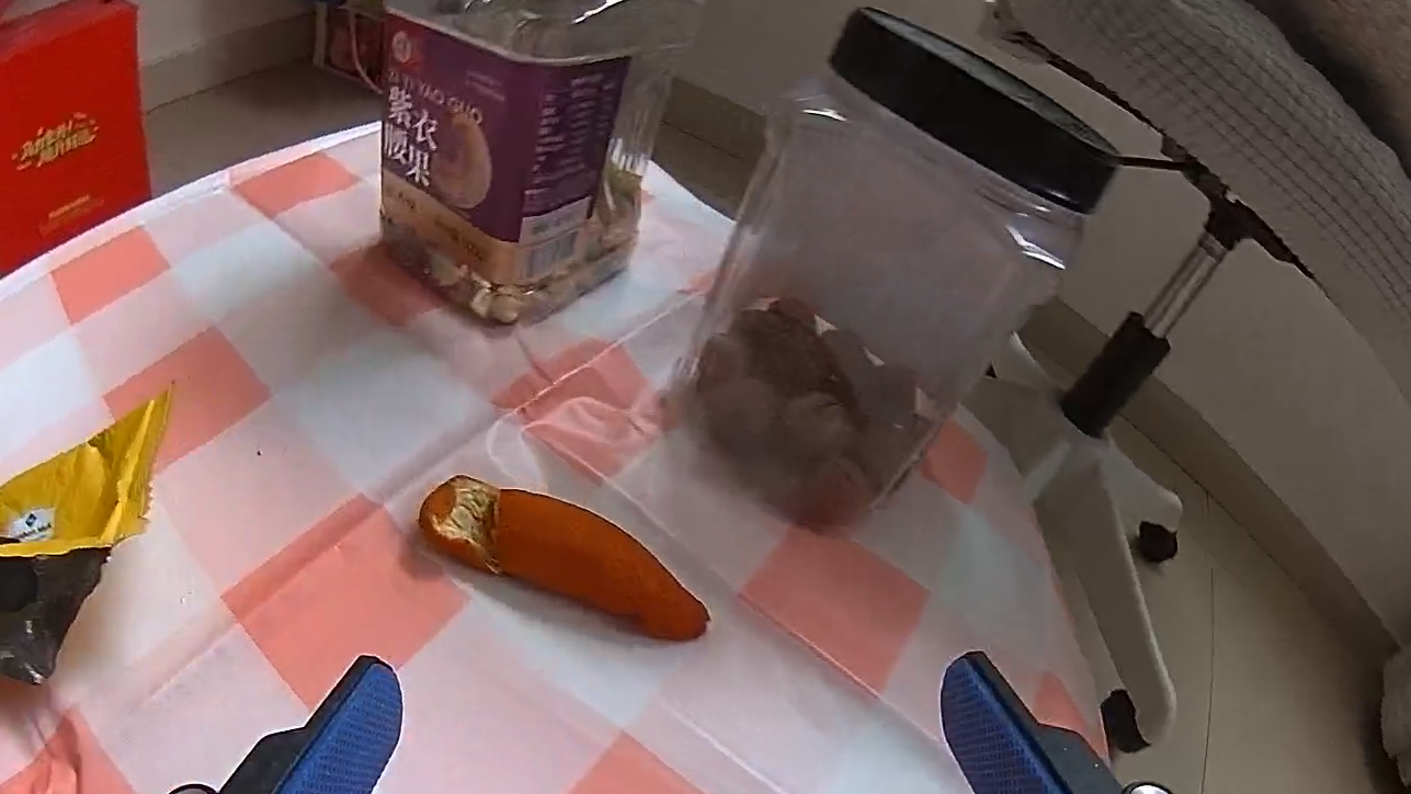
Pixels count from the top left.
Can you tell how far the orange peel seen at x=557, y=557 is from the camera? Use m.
0.188 m

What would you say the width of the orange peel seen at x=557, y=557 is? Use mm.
27 mm

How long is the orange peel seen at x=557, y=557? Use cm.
8.9 cm

